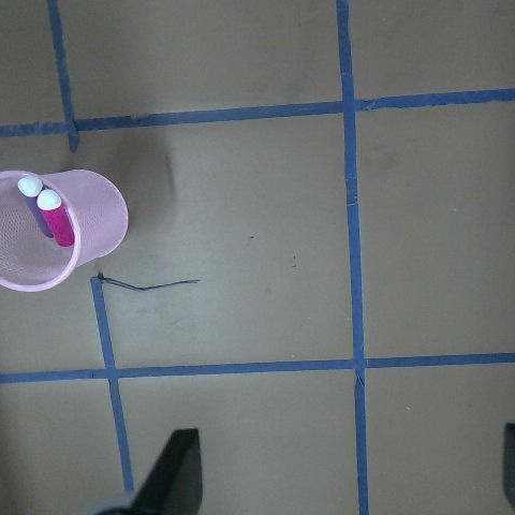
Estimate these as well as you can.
The cup located at 88,216 — left of the gripper or not?
=> yes
Robot self-check: advance 40 centimetres in gripper direction; still short of the cup located at 88,216?
=> no
Is the cup located at 88,216 higher or lower than the gripper's aim point in the wrist camera, and by what distance?
=> 6.4 centimetres up
